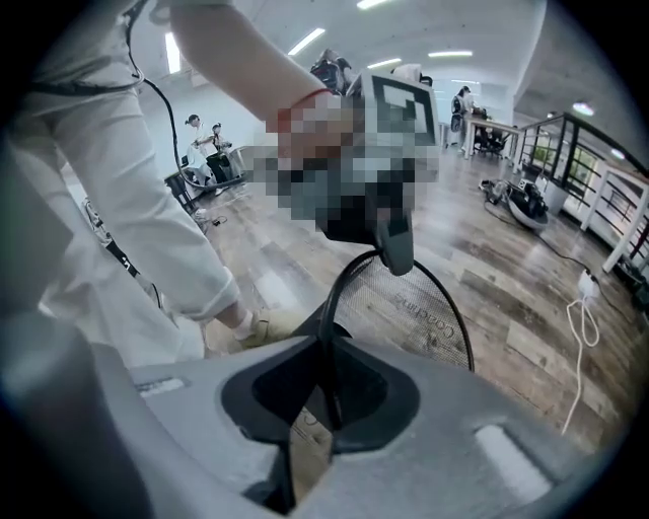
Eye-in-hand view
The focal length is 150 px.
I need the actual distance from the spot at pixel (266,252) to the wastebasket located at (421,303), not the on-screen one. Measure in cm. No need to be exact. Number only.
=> 74
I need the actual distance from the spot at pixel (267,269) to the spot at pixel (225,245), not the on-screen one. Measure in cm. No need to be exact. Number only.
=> 53
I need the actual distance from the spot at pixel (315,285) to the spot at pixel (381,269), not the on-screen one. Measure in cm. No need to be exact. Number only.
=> 26
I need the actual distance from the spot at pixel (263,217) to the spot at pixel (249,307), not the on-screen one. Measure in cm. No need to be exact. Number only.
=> 82
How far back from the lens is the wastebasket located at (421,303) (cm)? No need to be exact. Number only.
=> 42
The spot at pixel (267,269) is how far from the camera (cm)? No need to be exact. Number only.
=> 69
